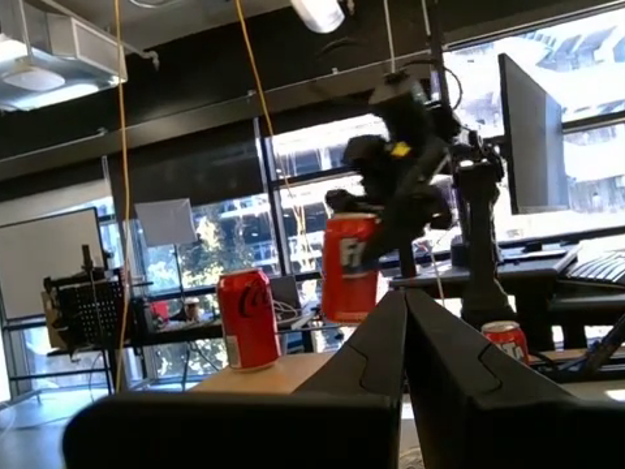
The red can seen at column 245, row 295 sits 50.8 centimeters from the camera.
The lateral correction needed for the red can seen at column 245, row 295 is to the left.
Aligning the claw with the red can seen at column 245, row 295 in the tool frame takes 14.0 centimeters left and 18.2 centimeters down.
